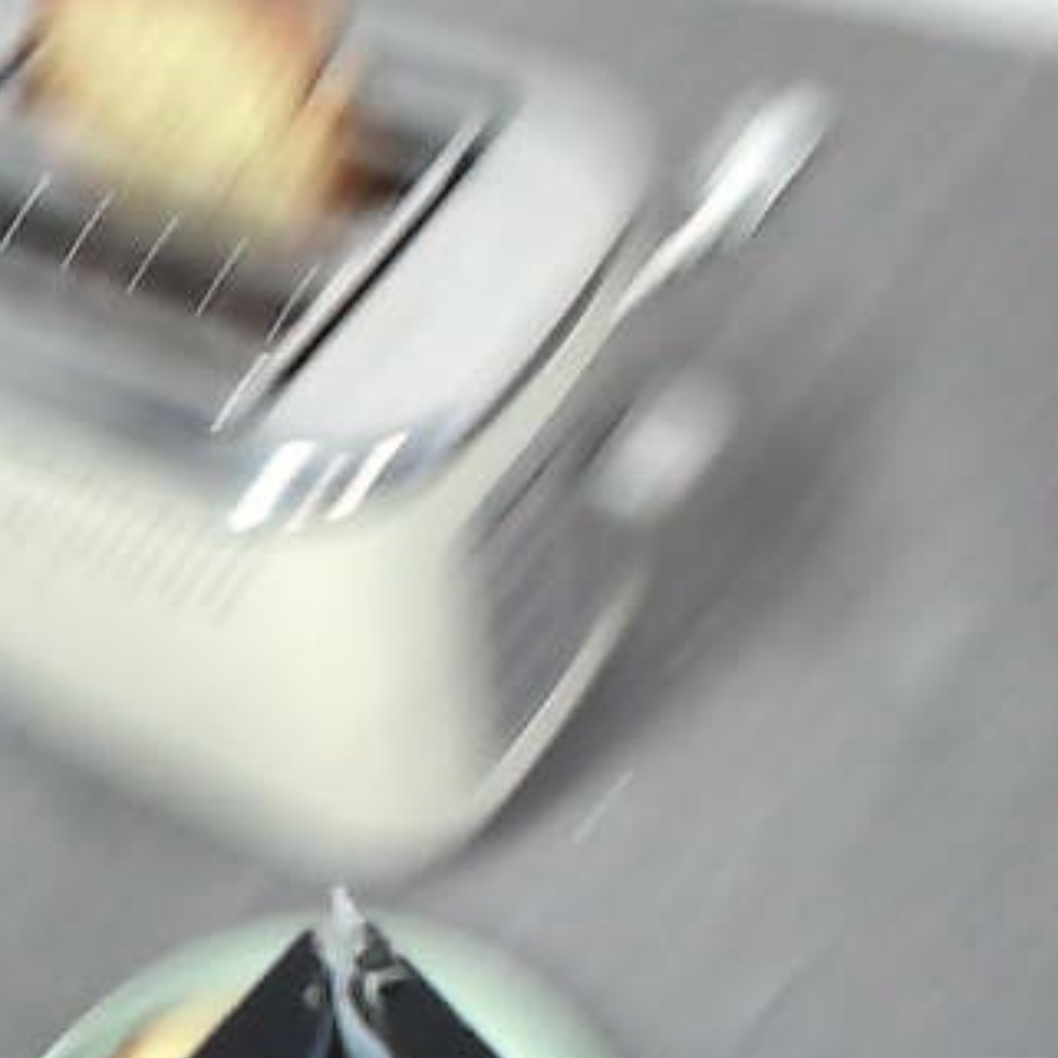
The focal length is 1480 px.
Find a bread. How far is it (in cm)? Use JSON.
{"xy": [189, 77], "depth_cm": 39.8}
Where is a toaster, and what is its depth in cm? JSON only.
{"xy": [275, 522], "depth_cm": 34.8}
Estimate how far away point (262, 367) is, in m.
0.370
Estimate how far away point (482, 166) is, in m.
0.398
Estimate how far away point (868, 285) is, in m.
0.618
